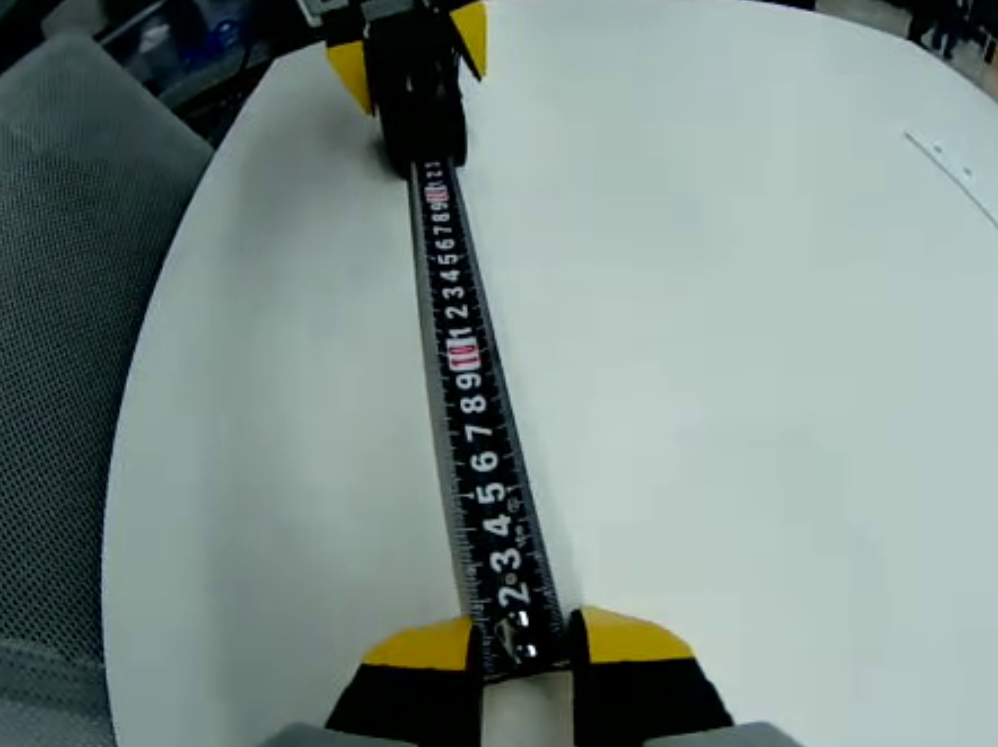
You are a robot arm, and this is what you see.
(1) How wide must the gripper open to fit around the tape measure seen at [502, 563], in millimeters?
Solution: 25 millimeters
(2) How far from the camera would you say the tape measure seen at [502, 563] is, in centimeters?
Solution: 12.5 centimeters
